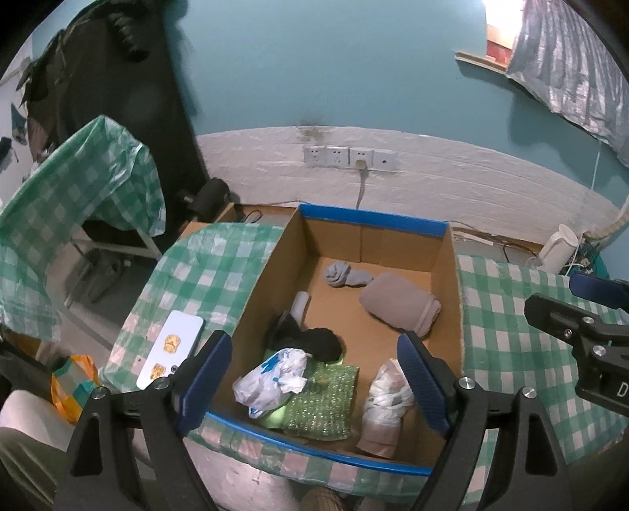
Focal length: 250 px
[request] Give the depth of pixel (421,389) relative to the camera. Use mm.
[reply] 80 mm.
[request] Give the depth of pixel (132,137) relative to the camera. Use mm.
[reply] 391 mm.
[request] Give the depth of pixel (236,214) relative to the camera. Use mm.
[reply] 1109 mm.
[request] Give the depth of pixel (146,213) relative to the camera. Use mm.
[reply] 563 mm.
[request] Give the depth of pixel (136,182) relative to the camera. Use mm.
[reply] 493 mm.
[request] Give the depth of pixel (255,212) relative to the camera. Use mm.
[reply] 1145 mm.
